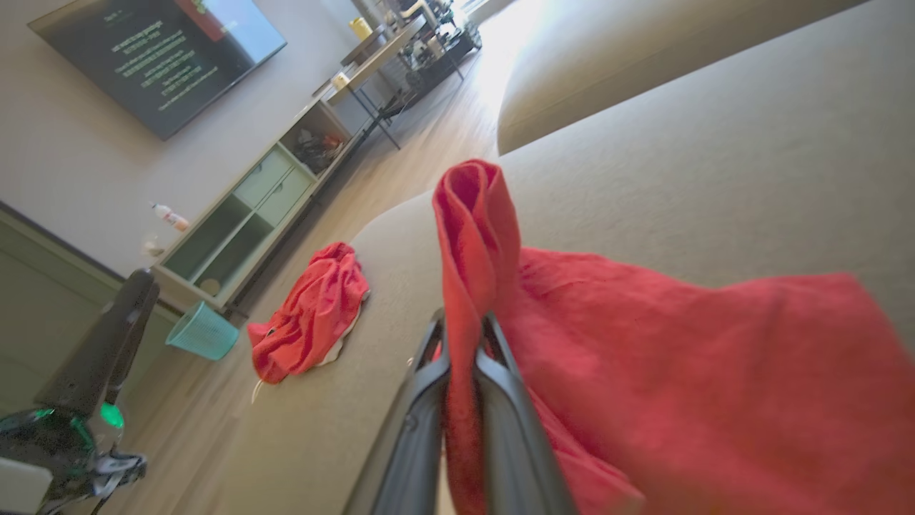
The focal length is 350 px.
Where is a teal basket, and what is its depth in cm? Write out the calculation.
Position in the image: (203, 333)
Opposite edges: (180, 318), (225, 354)
Span in the image = √((225 - 180)² + (354 - 318)²) = 58 px
Real span ≈ 26.6 cm
Depth = focal length × real span / span in the image = 350 × 26.6 / 58 = 160.5 cm
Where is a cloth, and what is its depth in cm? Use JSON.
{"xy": [643, 357], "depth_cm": 15.0}
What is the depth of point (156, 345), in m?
2.35
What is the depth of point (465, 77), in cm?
239.7
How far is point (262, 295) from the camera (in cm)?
205.8
